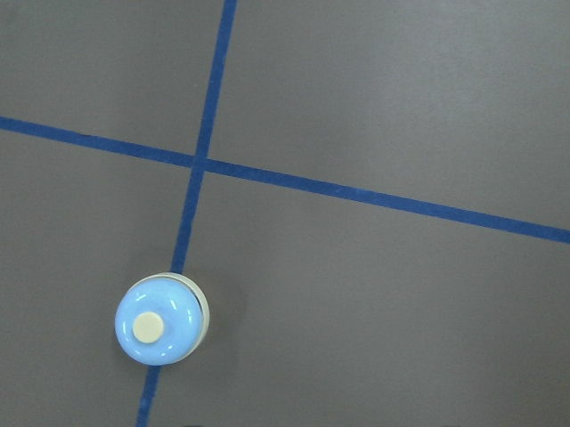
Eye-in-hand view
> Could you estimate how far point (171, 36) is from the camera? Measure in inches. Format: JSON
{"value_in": 13.1}
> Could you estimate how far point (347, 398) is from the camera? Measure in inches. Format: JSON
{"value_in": 12.2}
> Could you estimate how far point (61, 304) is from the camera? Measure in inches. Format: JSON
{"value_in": 12.7}
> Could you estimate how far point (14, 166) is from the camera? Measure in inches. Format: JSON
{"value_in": 13.0}
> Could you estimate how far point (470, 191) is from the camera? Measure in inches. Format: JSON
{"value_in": 12.3}
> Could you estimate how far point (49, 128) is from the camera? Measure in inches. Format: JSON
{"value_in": 13.0}
